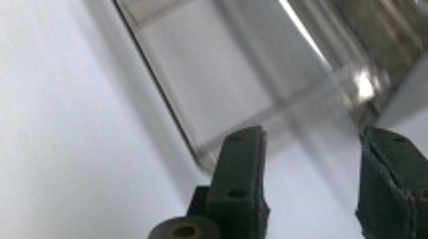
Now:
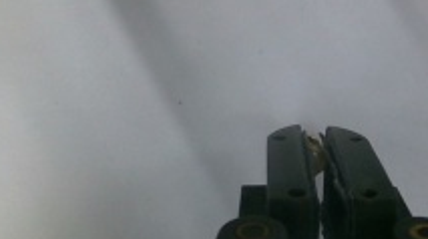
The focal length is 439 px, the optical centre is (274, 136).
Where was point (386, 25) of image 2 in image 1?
[330, 210]
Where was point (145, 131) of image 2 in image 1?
out of view
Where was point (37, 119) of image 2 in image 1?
out of view
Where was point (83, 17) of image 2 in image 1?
[163, 204]
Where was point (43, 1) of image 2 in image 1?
[140, 195]
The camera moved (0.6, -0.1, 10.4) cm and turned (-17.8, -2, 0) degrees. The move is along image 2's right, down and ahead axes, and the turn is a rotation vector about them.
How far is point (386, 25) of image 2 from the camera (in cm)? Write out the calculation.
Same point in image 1: (330, 210)
Lens distortion: small
Without the rotation = (330, 210) rotated by (17.8, 2, 0) degrees = (346, 73)
Disparity in y = 73 - 25 = 48 px
Pixels from centre = 73 - 136 = -63 px
Depth = (focal length × move down - pixels from centre × move ahead) / disparity = (439 × (-0.1) - (-63) × 10.4) / 48 = (-43.9 - (-655.2)) / 48 = 611.3 / 48 = 12.7 cm
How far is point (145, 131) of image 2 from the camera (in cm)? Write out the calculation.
Same point in image 1: out of view, so can't triangulate
Estimated depth ≈ 12.8 cm
